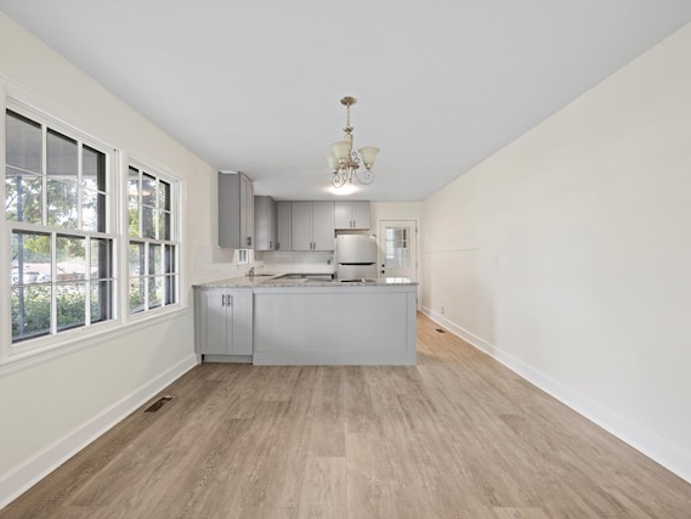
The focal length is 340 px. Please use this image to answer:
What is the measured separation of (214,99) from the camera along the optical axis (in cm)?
240

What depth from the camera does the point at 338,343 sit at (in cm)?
367

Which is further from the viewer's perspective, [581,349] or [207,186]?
[207,186]

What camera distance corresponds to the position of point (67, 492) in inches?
64.4

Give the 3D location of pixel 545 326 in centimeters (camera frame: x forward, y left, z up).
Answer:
(294, -168, -56)

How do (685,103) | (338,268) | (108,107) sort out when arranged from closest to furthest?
(685,103)
(108,107)
(338,268)

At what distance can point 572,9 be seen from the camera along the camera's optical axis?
1612mm

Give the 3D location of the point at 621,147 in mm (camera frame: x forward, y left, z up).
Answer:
(2187, -1708, 695)

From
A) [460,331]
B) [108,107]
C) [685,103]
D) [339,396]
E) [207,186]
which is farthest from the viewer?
[460,331]

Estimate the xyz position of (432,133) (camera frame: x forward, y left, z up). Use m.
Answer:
(3.13, -0.78, 1.14)

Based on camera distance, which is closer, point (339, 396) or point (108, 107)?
point (108, 107)

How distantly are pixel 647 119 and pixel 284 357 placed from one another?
11.3 ft

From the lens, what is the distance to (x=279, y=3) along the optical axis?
153 centimetres

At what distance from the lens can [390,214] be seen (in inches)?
268

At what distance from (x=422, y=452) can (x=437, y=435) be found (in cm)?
24

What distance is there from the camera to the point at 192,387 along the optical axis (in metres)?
3.01

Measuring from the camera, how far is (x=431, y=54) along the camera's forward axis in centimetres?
192

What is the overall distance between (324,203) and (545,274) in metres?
4.29

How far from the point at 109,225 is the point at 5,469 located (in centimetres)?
148

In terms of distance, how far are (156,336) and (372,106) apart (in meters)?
2.58

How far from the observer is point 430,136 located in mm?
3218

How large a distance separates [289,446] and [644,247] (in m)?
2.38

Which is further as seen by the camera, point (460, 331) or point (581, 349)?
point (460, 331)
